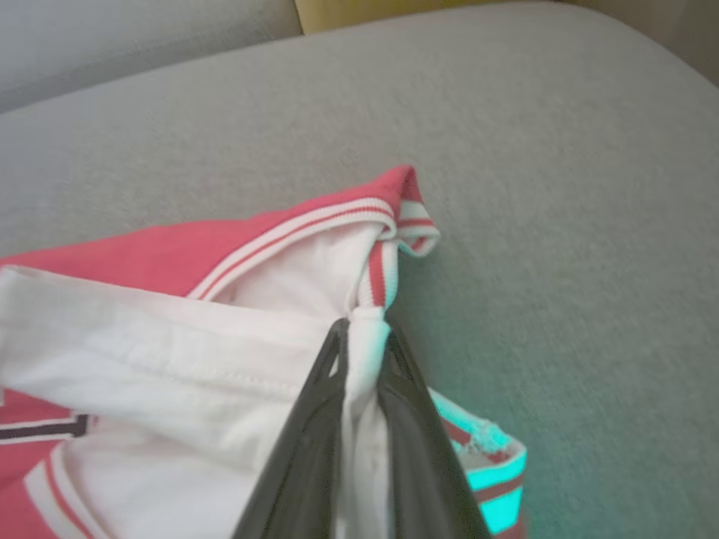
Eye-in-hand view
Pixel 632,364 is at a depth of 135 millimetres.
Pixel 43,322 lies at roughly 118 millimetres from the camera.
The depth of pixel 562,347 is 142 millimetres.
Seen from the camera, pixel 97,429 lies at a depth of 126 millimetres.
